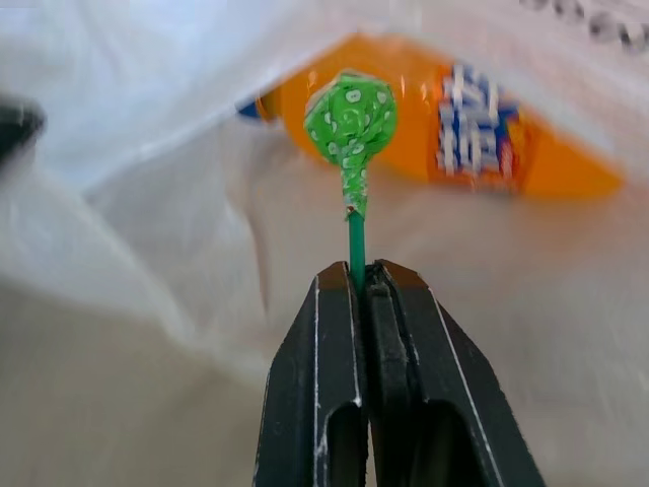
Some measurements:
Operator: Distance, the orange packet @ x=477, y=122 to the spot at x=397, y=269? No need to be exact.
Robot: Approx. 10 centimeters.
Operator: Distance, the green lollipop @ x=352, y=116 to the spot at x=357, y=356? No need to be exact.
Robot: Approx. 7 centimeters.
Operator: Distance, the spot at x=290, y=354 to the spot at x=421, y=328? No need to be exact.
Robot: Approx. 2 centimeters.
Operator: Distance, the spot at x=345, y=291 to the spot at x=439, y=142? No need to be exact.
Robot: Approx. 12 centimeters.
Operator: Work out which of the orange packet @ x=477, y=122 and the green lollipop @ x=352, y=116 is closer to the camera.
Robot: The green lollipop.
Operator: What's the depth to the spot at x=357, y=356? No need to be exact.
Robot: Approx. 6 centimeters.
